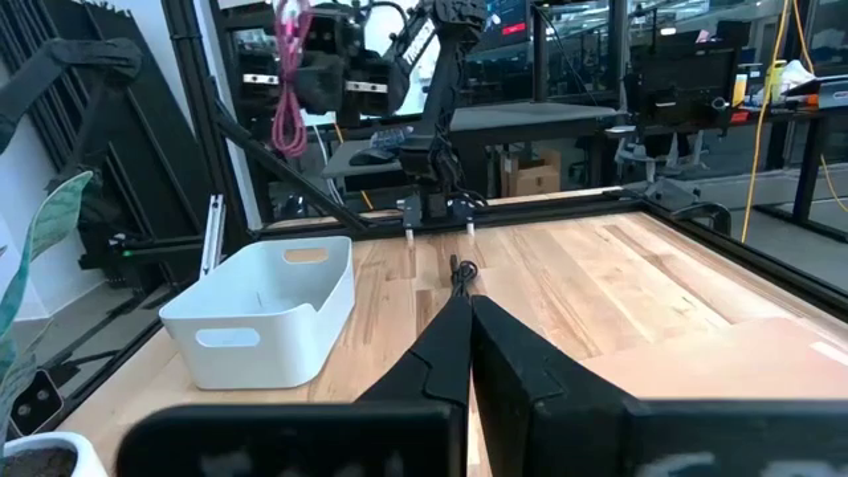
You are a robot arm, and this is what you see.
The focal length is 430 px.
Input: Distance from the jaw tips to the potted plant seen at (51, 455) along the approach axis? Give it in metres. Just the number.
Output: 0.105
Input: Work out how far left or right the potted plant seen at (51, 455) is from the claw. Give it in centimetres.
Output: 25.1 left
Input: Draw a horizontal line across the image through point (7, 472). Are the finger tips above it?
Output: yes
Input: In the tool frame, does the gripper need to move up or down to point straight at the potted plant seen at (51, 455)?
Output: down
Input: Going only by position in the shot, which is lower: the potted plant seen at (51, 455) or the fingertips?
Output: the potted plant seen at (51, 455)
